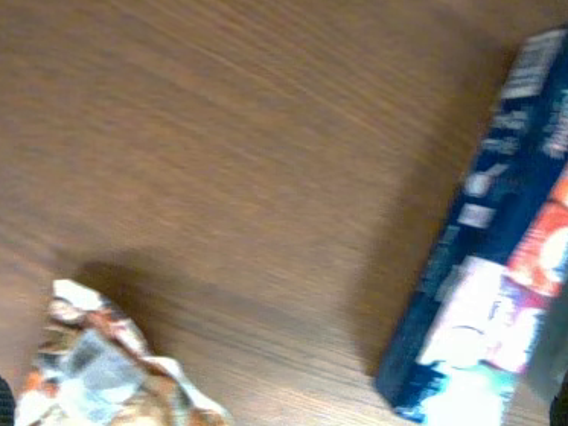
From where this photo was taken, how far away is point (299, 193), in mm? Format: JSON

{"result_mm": 324}

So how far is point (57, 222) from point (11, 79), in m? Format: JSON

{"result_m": 0.083}

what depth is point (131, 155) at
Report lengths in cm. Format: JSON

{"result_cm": 30.1}

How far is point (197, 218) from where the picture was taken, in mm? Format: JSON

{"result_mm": 312}

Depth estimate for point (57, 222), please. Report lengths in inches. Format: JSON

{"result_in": 11.7}

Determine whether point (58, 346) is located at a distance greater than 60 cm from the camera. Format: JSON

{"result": false}

